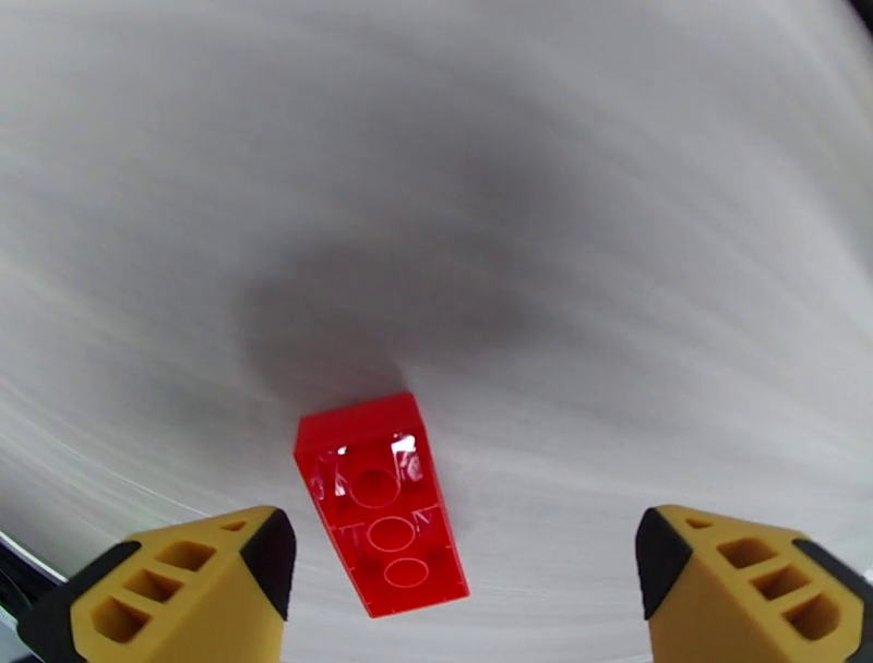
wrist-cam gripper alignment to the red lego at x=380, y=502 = 2 cm left, then 0 cm up
